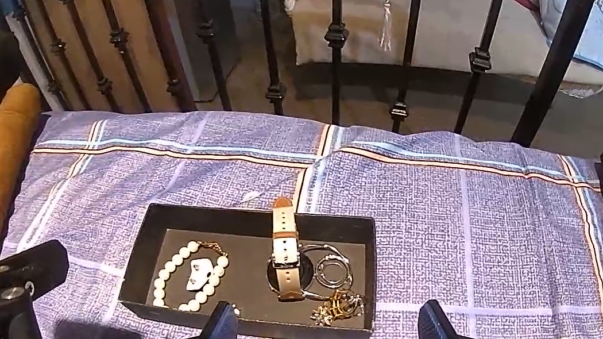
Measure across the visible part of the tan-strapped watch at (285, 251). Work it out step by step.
Actual span ≈ 8.4 cm
Opposite edges: (279, 197), (291, 301)
Span in the image = √((291 - 279)² + (301 - 197)²) = 105 px
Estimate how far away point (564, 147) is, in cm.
107.8
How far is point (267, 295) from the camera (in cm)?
29.0
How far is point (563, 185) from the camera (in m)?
0.338
